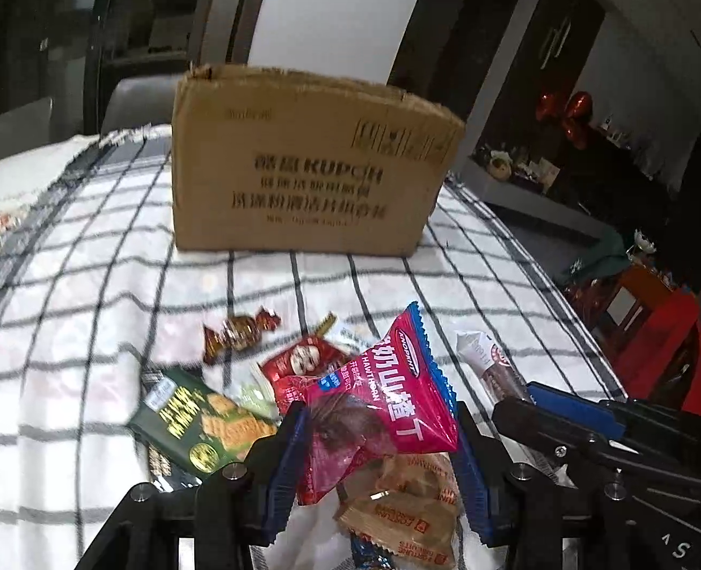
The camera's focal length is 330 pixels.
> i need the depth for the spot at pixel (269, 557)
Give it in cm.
11.7 cm
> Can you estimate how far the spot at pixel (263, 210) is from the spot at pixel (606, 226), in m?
3.533 m
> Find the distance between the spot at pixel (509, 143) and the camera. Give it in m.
2.242 m
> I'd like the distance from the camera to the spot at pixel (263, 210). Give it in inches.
10.4 in
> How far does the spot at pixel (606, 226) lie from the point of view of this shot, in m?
2.564 m
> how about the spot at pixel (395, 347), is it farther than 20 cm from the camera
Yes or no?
no
